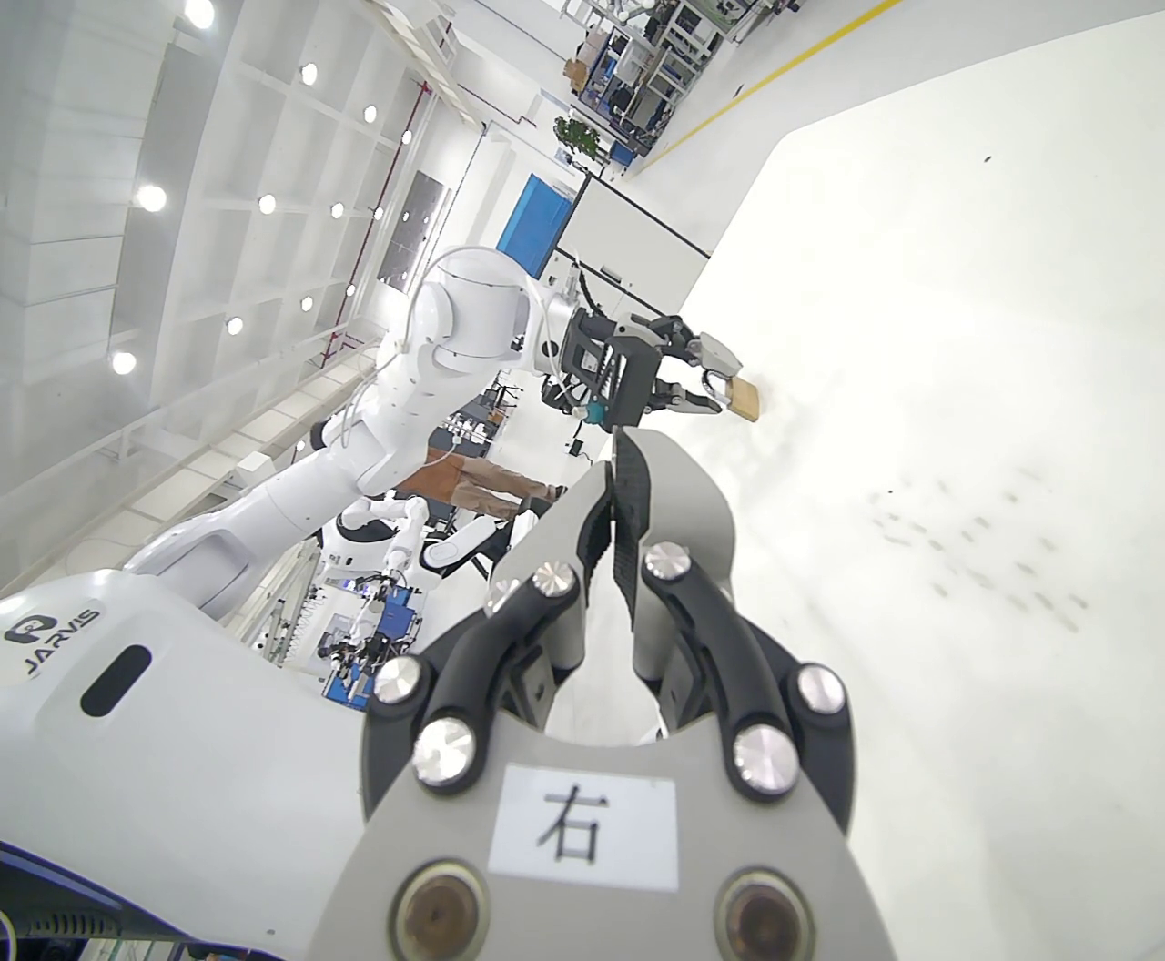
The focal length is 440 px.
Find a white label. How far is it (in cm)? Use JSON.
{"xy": [564, 825], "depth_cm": 5.1}
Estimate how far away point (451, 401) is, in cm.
48.4
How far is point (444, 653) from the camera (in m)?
0.076
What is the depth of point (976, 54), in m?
1.366
